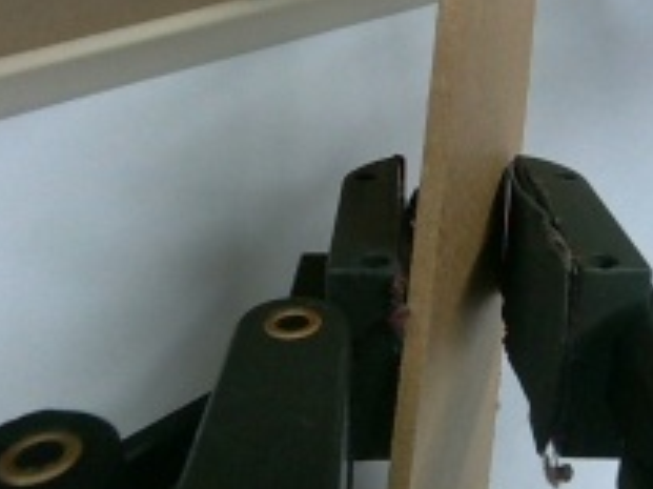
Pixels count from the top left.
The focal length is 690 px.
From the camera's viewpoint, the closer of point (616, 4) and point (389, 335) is point (389, 335).
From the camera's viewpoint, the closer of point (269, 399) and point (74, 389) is point (269, 399).
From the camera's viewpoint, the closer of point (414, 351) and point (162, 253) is point (414, 351).
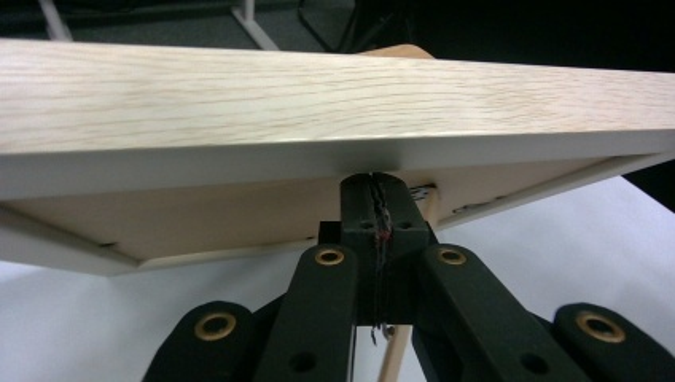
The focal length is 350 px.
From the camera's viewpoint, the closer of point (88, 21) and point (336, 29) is point (88, 21).
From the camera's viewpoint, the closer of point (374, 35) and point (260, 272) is point (260, 272).
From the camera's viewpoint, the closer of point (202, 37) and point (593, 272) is point (593, 272).
